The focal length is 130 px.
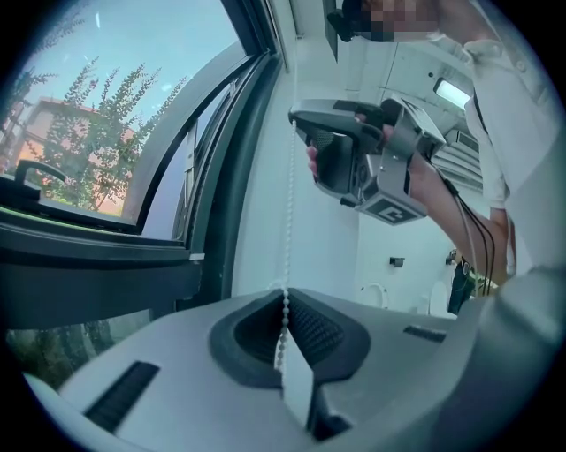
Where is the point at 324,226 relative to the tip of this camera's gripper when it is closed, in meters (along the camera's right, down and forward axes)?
(0.065, -0.050, 0.123)

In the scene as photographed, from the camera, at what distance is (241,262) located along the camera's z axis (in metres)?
0.258

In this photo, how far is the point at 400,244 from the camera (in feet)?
4.882

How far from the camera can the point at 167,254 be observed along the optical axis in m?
0.149

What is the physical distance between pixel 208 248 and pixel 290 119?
25.4 centimetres

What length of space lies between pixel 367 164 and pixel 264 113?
1.174 feet

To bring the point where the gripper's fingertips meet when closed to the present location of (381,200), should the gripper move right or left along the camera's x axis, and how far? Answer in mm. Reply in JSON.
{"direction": "right", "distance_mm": 83}

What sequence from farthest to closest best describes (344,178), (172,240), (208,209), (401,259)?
(401,259)
(208,209)
(172,240)
(344,178)

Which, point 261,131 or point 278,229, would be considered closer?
point 278,229

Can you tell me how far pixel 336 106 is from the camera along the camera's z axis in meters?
0.105

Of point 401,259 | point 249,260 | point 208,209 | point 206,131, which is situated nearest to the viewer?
point 208,209

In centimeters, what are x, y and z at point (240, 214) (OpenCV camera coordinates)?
(-8.8, -2.2, 26.9)

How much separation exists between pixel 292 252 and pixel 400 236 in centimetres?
206.2

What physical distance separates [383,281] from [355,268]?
184.1 centimetres

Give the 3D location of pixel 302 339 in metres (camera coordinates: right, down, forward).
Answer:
(0.014, 0.086, 0.080)

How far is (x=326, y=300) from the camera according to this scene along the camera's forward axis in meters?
0.082

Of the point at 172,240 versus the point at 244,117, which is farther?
the point at 244,117

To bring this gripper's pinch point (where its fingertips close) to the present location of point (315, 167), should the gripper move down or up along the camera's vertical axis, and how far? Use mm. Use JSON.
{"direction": "up", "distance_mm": 125}

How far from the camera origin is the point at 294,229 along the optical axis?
246 mm

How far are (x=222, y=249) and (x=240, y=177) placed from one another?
14.8cm

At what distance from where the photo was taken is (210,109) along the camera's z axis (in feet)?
0.998

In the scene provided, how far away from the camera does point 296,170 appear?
10.43 inches

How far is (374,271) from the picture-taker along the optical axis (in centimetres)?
148.8

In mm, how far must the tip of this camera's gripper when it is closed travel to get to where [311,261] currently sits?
127

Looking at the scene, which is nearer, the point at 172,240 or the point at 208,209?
the point at 172,240

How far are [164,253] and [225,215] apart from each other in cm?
12.3

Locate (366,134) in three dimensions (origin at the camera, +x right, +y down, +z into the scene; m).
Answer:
(0.088, -0.096, 0.112)
